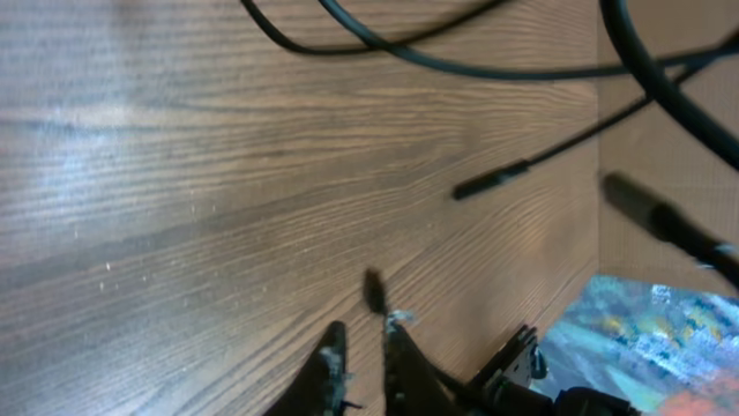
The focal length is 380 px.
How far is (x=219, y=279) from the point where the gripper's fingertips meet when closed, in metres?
0.18

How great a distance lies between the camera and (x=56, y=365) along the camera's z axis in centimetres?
18.9

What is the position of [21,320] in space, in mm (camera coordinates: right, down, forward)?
(-168, 54, 179)

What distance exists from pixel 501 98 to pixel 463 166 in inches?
5.07

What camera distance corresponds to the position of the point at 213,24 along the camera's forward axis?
0.23 m

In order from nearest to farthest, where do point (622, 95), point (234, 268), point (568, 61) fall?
point (234, 268), point (568, 61), point (622, 95)

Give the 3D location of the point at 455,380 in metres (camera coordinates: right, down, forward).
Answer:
(0.104, 0.210, 0.457)

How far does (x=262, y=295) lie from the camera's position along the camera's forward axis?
269mm

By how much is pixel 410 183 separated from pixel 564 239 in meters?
0.46

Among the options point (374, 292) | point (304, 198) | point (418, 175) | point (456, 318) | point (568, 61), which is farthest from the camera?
point (568, 61)

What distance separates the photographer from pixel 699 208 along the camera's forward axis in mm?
725

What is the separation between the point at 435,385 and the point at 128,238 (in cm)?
20.5

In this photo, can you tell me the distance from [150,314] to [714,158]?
0.92m

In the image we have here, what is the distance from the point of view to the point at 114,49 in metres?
0.20

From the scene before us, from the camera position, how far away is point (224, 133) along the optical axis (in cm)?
24.2

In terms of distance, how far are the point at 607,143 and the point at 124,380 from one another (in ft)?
2.99

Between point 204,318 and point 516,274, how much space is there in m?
0.46

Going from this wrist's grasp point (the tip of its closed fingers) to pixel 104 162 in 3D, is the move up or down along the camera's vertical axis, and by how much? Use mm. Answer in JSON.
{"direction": "up", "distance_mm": 58}

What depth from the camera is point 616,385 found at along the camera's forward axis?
0.93 metres

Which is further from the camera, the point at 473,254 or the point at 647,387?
the point at 647,387

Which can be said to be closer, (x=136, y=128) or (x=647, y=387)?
(x=136, y=128)

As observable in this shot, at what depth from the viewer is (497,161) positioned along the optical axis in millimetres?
497

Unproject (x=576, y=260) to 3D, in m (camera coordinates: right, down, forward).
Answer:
(0.415, 0.105, 0.752)

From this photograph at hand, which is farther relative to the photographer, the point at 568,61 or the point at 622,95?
the point at 622,95

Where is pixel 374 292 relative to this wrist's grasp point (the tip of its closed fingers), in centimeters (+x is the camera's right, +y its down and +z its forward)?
(0.5, 4.4, 25.3)

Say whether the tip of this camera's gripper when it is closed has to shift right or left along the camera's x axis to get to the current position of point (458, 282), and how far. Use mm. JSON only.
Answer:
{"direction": "right", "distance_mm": 106}

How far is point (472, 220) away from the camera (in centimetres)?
46.3
